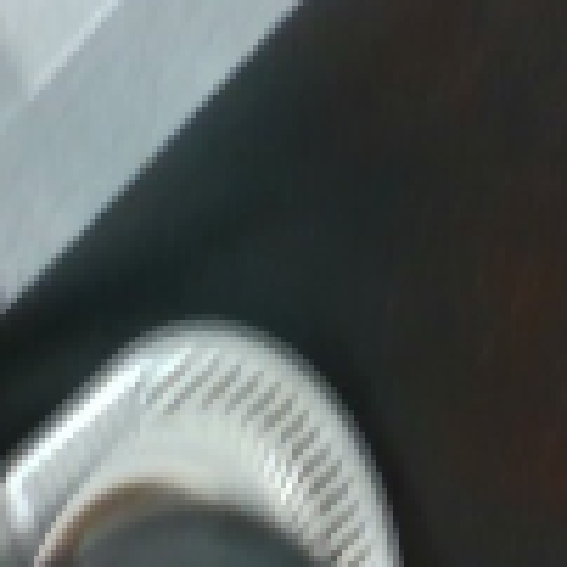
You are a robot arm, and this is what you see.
**Compute the depth of pixel (53, 502) in camera coordinates.
[1] 29.8 inches [2] 10.3 inches [3] 14.6 inches [4] 20.9 inches**
4

**Tell me how far into the scene pixel (423, 81) sits, measured from the camera.
[1] 11.2 inches [2] 21.0 inches**
2

**Depth of pixel (305, 457) from the viewer?
[1] 20.4 inches [2] 43.7 inches**
1

**what is distance of pixel (457, 317) to the camera
[1] 21.1 inches [2] 33.1 inches**
1

**How far back from the lens is pixel (300, 176)?
[1] 59.6 inches [2] 21.2 inches [3] 35.5 inches**
2

**Depth reading at pixel (423, 457)?
[1] 70.0 inches [2] 21.2 inches [3] 38.5 inches [4] 11.7 inches**
2

**How far away does pixel (92, 81) sit from the point where this was shot?
[1] 10.4 inches [2] 21.5 inches**
2

